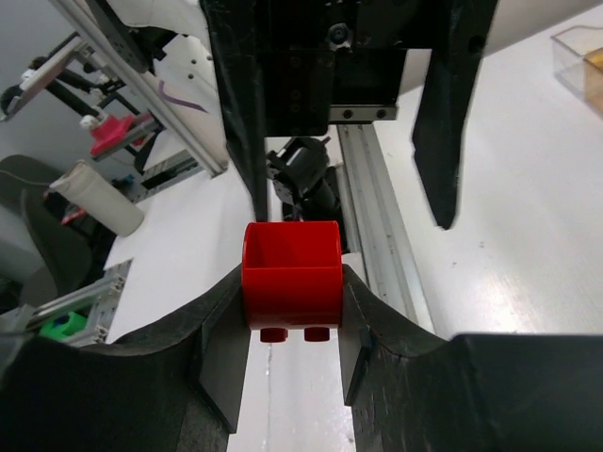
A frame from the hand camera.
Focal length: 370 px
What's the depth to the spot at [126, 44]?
About 428 mm
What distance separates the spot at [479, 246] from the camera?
About 451 mm
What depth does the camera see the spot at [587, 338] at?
About 34 mm
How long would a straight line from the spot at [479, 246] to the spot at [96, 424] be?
About 468 mm
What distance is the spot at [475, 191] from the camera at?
About 503 mm
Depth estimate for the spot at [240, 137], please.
About 163 mm
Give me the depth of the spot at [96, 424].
About 45 mm
